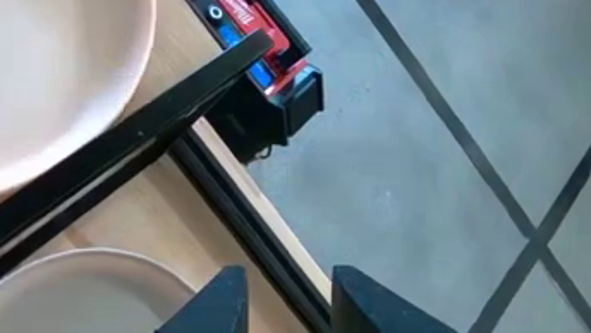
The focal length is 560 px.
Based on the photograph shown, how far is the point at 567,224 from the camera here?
7.132ft

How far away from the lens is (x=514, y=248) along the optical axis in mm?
1971

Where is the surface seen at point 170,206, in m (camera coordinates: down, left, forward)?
(0.030, 0.093, 0.404)

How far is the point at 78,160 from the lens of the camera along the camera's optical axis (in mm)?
199

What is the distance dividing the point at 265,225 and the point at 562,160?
2.114 meters

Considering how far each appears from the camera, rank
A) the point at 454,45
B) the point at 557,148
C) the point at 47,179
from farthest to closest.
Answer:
the point at 557,148 → the point at 454,45 → the point at 47,179

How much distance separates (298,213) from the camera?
1.520 metres

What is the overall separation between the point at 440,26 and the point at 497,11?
0.364 meters

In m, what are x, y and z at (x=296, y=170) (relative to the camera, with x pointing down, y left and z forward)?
(0.014, 0.002, 1.556)

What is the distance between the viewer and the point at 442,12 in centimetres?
210.4

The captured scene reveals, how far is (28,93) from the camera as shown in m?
0.225

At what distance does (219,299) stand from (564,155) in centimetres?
243.2

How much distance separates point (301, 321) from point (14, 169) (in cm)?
28.2

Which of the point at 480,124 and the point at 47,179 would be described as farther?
the point at 480,124

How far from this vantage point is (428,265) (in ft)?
5.684

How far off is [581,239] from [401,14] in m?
1.096

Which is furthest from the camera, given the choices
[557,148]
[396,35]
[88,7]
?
[557,148]

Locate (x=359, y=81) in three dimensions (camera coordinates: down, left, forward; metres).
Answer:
(-0.264, -0.196, 1.785)

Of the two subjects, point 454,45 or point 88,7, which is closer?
point 88,7

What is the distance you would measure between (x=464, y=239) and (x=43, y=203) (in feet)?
5.881

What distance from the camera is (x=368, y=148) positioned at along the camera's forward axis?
1727mm

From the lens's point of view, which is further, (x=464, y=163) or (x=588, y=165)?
(x=588, y=165)

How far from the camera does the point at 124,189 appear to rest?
0.389 m
